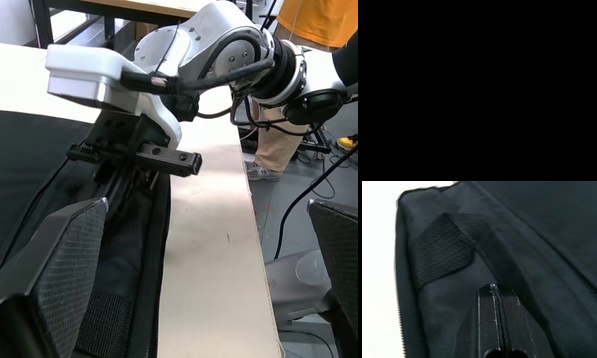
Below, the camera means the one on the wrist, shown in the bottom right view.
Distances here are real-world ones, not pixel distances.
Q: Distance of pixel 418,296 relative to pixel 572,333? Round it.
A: ~3 inches.
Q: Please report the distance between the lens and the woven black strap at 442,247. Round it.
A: ~5 inches.
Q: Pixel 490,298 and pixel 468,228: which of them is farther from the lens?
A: Pixel 468,228.
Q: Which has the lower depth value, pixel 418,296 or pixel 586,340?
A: Pixel 586,340.
